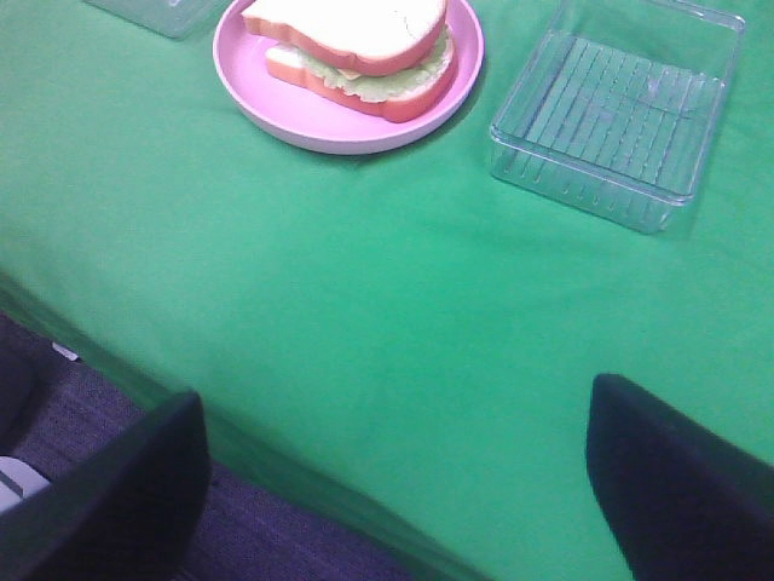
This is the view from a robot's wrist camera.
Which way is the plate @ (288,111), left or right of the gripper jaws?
left
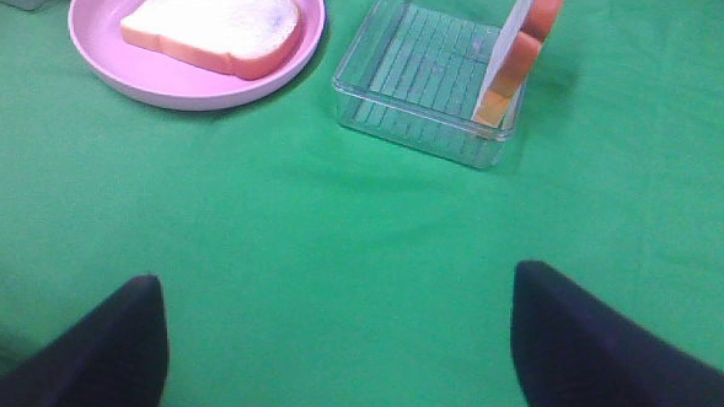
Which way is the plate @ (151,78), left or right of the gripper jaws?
left
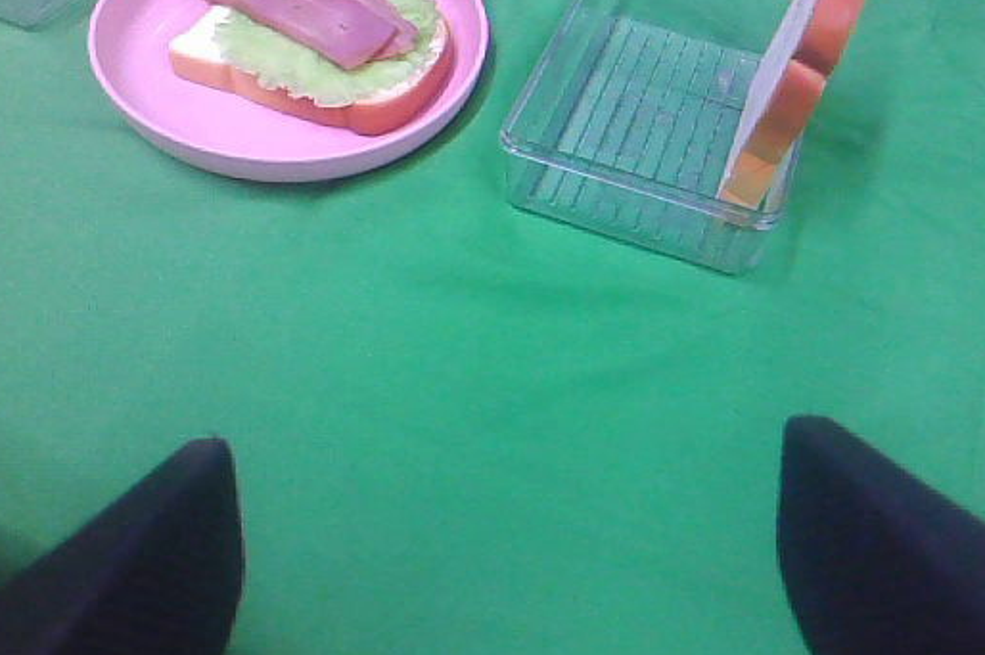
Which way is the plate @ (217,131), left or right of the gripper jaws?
left
